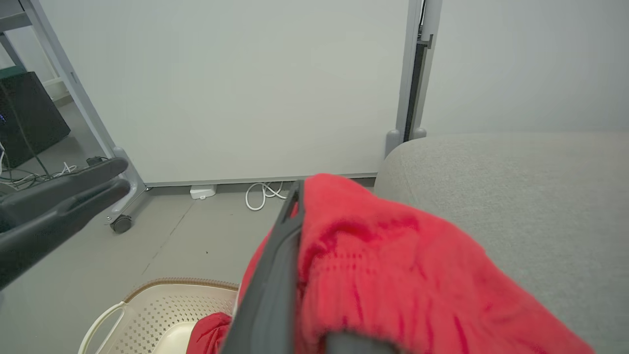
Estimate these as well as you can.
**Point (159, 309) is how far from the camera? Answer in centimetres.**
49.7 centimetres, roughly.

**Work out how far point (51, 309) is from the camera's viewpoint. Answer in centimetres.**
Point (51, 309) sits about 60.2 centimetres away.

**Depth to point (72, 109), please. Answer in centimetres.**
217.0 centimetres, roughly.

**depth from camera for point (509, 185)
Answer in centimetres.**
It's 31.0 centimetres away.

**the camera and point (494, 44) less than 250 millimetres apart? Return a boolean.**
false

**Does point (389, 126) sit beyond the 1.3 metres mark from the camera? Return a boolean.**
false

